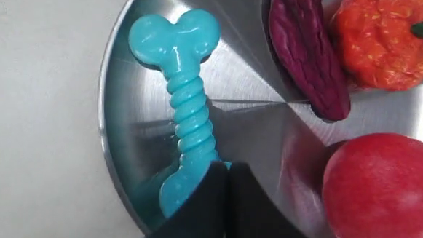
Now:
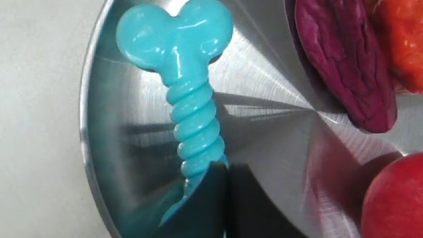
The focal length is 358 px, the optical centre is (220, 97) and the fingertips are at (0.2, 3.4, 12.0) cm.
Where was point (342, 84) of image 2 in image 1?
[306, 80]
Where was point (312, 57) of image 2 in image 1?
[283, 59]
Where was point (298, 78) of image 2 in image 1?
[272, 77]
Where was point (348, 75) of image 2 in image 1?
[310, 73]
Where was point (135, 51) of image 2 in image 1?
[143, 50]
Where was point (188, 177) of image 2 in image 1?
[183, 151]
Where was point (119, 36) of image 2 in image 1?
[130, 39]
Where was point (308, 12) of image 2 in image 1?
[279, 23]
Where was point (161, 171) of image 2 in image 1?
[161, 151]
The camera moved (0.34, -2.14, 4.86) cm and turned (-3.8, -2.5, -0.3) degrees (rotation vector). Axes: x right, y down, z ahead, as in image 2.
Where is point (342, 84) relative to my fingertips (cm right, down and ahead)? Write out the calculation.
In image 1: (306, 80)
Lens distortion: small
With the camera's turn undone = (306, 80) rotated by (3.8, 2.5, 0.3) degrees = (323, 56)
Shift in y = 56 − 84 = -28 px
Pixels from centre = 56 − 97 = -41 px
Depth = (focal length × move down − pixels from centre × move ahead) ÷ shift = (358 × (-2.14) − (-41) × 4.86) ÷ (-28) = (-766.12 − (-199.26)) ÷ (-28) = -566.86 ÷ (-28) = 20.2 cm
Right of the camera = (x − centre x) × depth ÷ focal length = (342 − 220) × 20.2 ÷ 358 = 6.9 cm
Down from the camera = (y − centre y) × depth ÷ focal length = (84 − 97) × 20.2 ÷ 358 = -0.7 cm
Offset = (right, down, depth) − fingertips = (6.9, -0.7, 20.2) − (0.2, 3.4, 12.0) = (6.7, -4.1, 8.2) cm
Would the fingertips close on that exact spot? no
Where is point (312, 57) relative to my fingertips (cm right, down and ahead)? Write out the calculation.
In image 1: (283, 59)
Lens distortion: small
With the camera's turn undone = (283, 59) rotated by (3.8, 2.5, 0.3) degrees = (300, 35)
Shift in y = 35 − 57 = -22 px
Pixels from centre = 35 − 97 = -62 px
Depth = (focal length × move down − pixels from centre × move ahead) ÷ shift = (358 × (-2.14) − (-62) × 4.86) ÷ (-22) = (-766.12 − (-301.32)) ÷ (-22) = -464.8 ÷ (-22) = 21.1 cm
Right of the camera = (x − centre x) × depth ÷ focal length = (312 − 220) × 21.1 ÷ 358 = 5.4 cm
Down from the camera = (y − centre y) × depth ÷ focal length = (57 − 97) × 21.1 ÷ 358 = -2.4 cm
Offset = (right, down, depth) − fingertips = (5.4, -2.4, 21.1) − (0.2, 3.4, 12.0) = (5.2, -5.8, 9.1) cm
Would the fingertips close on that exact spot? no
